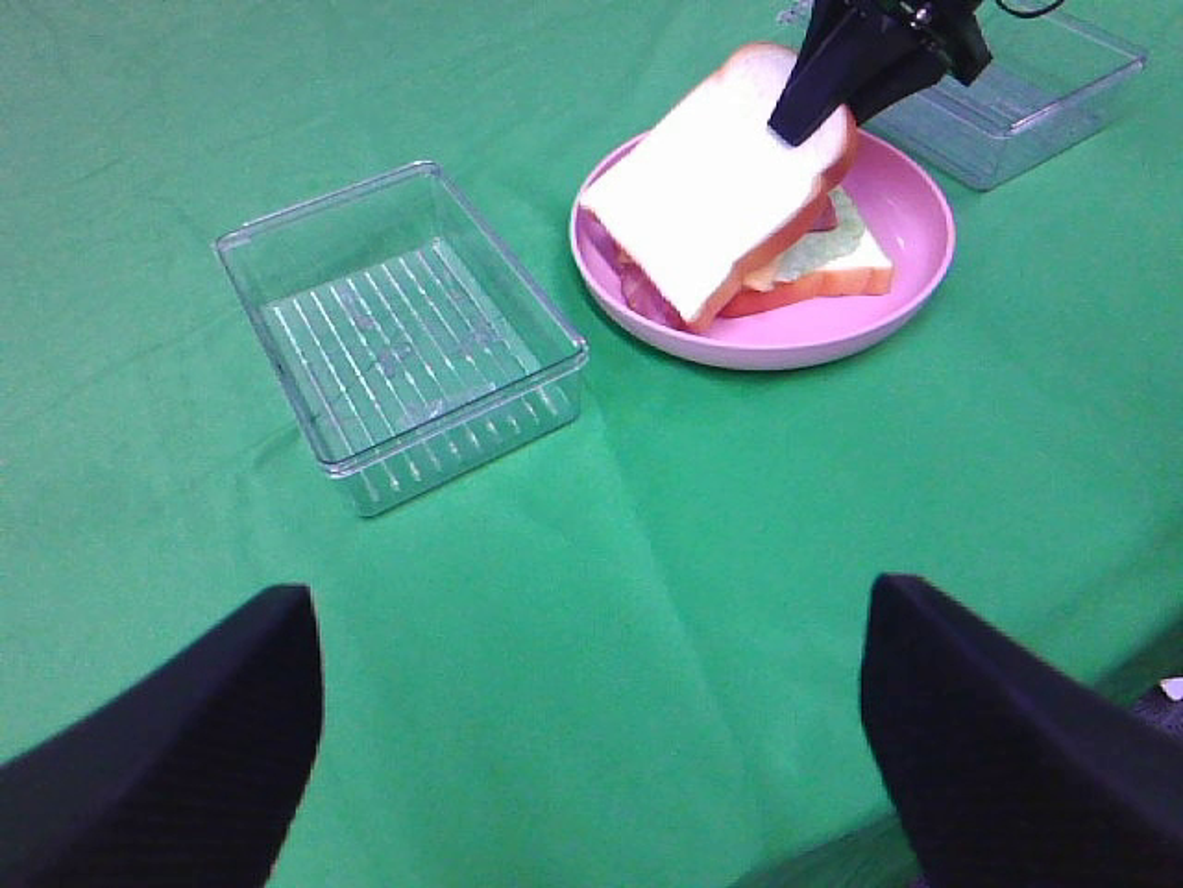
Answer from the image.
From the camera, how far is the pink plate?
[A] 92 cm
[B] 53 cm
[B]

